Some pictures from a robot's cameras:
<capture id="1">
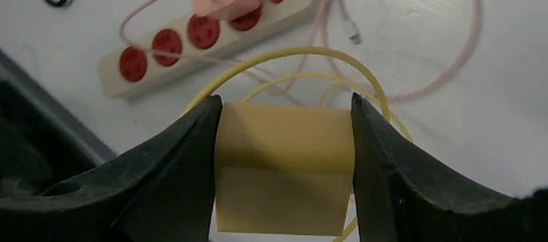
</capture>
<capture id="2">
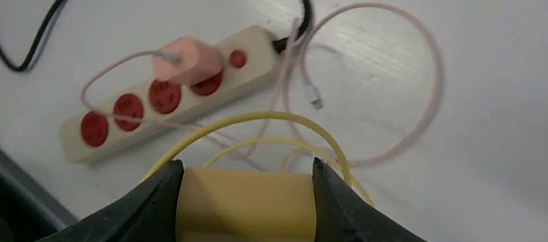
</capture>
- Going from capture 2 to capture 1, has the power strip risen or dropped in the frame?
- Risen.
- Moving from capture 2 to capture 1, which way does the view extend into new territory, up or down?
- Down.
